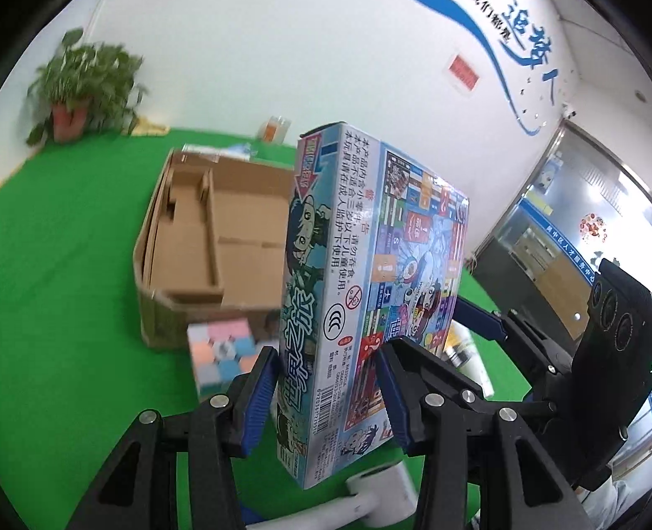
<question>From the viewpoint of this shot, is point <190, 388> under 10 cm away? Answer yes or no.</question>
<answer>no</answer>
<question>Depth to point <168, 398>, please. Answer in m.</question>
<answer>0.201 m</answer>
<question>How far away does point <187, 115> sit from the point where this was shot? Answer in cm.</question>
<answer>76.0 cm</answer>
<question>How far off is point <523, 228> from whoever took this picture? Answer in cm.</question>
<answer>210.6 cm</answer>
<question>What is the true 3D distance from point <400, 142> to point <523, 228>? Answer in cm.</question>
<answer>189.8 cm</answer>
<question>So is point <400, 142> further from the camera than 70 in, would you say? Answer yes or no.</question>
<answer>no</answer>
